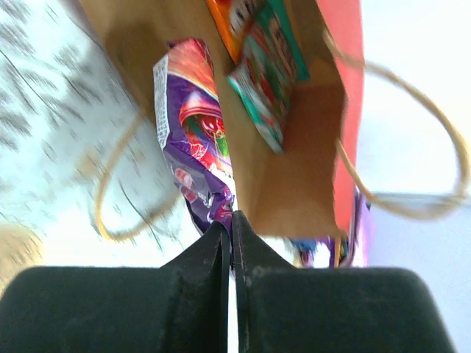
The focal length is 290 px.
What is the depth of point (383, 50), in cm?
51.9
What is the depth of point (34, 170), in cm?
15.0
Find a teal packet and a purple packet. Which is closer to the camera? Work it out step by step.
Teal packet: at (270, 68), depth ≈ 35.7 cm
Purple packet: at (190, 125), depth ≈ 14.6 cm
Compare the depths: 14.6 < 35.7
Closer: purple packet
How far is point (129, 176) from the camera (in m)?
0.203
